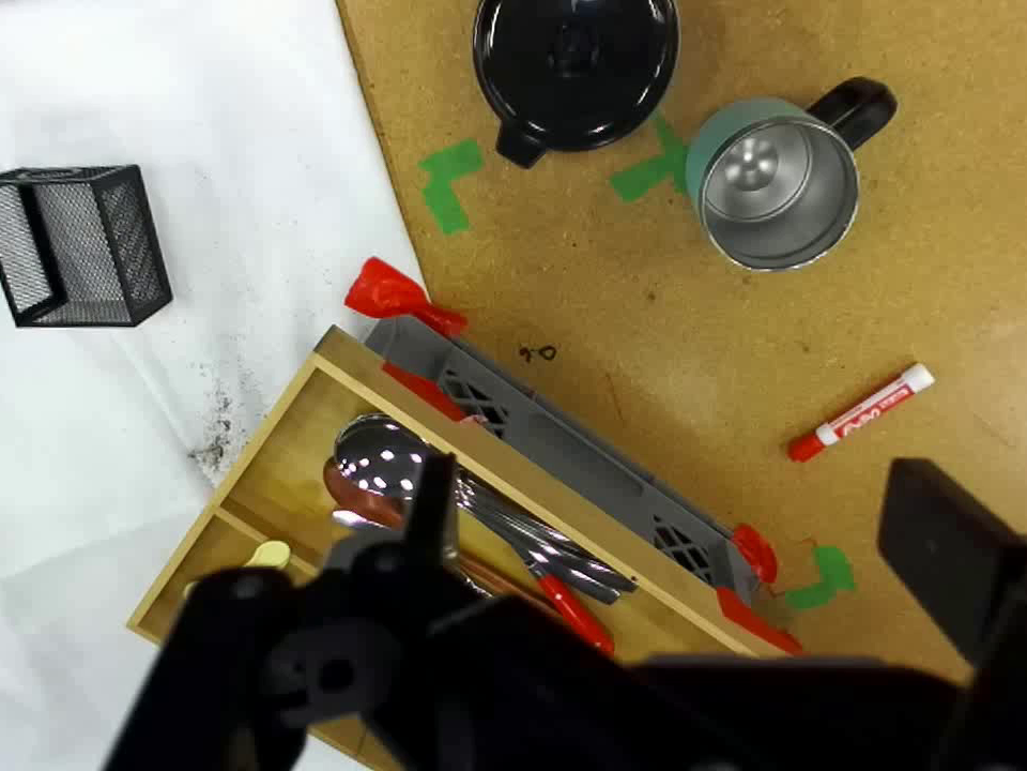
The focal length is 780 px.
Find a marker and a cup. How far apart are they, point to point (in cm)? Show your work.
Marker: at (916, 378), depth ~ 59.0 cm
Cup: at (772, 189), depth ~ 54.4 cm
Difference in the image plane ~ 17.9 cm
Depth difference = 59.0 - 54.4 = 4.6 cm
Total distance = sqrt(difference in the image plane**2 + depth difference**2) = sqrt(17.9**2 + 4.6**2) = 18.5 cm
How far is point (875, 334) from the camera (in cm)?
59.5
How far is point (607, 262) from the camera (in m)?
0.597
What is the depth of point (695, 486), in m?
0.674
